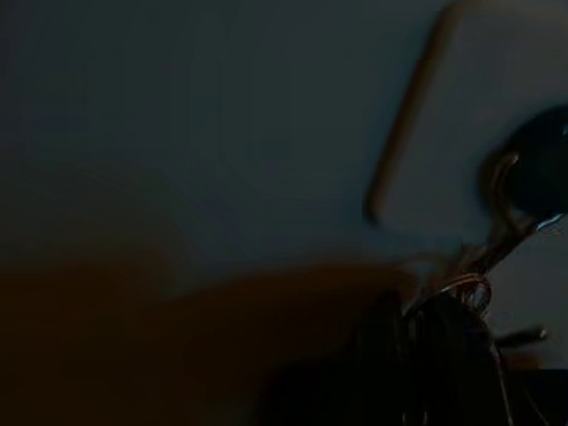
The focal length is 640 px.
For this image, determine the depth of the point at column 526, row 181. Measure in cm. The depth is 9.7 cm.
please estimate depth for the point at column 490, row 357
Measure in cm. Maybe 8.2 cm.
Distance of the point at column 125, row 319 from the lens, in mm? Maybe 103 mm.
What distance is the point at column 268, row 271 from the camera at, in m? About 0.104 m.
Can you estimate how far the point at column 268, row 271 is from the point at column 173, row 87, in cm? ~3.5 cm
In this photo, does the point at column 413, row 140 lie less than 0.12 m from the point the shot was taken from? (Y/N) Y
